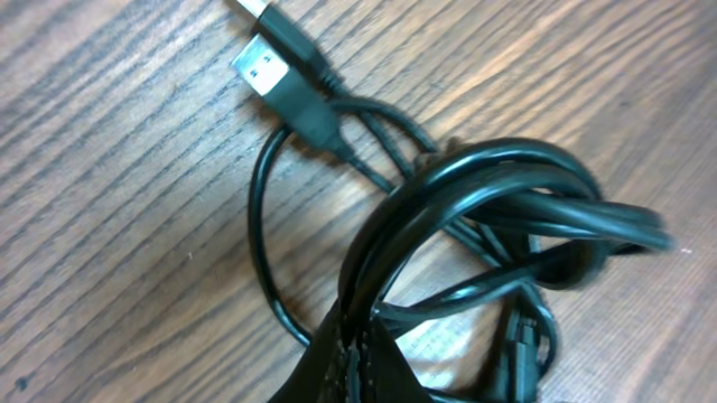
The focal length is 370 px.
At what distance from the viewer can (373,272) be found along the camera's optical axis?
78 millimetres

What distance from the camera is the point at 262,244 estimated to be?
0.136m

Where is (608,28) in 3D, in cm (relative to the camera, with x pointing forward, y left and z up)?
(17.7, -12.2, 8.5)

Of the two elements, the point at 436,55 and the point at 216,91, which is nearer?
the point at 216,91

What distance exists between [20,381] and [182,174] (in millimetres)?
85

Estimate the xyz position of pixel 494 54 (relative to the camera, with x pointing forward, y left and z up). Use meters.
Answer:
(0.162, -0.060, 0.066)

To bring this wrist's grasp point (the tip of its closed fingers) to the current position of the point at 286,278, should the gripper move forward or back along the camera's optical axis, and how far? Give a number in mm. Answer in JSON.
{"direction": "forward", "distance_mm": 44}

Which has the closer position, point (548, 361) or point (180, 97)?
point (180, 97)

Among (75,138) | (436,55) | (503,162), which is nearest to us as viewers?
(503,162)

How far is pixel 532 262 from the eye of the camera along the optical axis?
0.112 m

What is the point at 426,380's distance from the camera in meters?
0.152

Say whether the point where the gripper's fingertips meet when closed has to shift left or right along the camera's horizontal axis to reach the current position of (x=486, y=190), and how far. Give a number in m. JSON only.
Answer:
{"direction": "right", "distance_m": 0.026}

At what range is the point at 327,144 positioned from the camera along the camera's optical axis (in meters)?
0.122

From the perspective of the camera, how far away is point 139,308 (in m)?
0.127

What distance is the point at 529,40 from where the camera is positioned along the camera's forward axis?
166 mm

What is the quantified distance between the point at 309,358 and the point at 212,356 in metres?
0.083

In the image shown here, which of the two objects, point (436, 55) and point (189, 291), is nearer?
point (189, 291)

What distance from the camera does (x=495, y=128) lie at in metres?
0.161

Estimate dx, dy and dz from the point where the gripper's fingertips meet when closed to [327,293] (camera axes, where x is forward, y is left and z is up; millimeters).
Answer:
(47, 12, -2)

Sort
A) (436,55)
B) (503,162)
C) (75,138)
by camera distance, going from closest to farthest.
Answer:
(503,162)
(75,138)
(436,55)

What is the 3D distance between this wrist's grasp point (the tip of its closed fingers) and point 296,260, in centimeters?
5.2

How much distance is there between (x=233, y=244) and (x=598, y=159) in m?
0.171

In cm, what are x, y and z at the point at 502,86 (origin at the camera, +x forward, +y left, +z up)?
(16.2, -6.4, 5.2)

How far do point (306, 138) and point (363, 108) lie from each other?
0.116 ft

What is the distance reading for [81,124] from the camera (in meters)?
0.124

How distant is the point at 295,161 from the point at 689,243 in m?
0.205

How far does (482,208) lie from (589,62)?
0.143m
